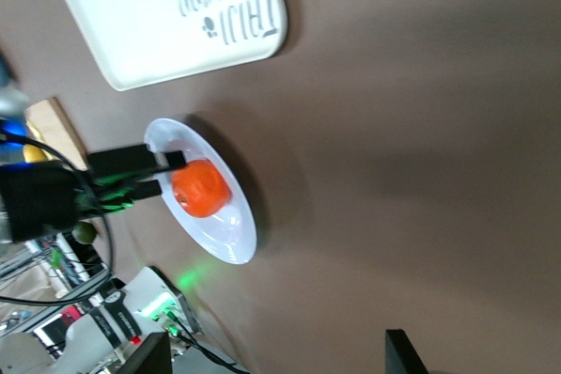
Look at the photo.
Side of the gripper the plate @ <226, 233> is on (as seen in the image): left
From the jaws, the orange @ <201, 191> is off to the left as seen in the photo.
